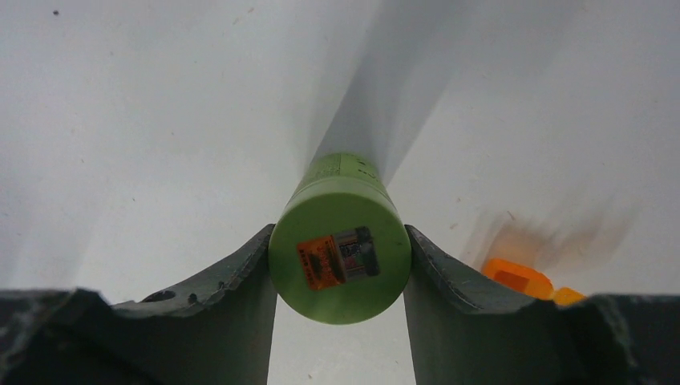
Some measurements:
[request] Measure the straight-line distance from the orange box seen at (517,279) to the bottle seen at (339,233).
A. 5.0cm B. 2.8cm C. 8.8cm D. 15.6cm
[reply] D.
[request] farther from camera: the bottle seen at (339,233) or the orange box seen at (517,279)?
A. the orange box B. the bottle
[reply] A.
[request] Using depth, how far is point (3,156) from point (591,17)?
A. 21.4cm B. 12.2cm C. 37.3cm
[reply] C.
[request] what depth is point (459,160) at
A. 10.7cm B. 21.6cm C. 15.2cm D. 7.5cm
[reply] B.
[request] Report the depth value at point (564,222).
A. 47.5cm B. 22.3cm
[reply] B.
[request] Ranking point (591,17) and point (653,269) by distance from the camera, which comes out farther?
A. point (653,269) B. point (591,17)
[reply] A.
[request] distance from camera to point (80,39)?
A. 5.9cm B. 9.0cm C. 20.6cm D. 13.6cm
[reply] C.
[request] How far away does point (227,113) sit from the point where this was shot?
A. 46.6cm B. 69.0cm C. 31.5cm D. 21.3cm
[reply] D.
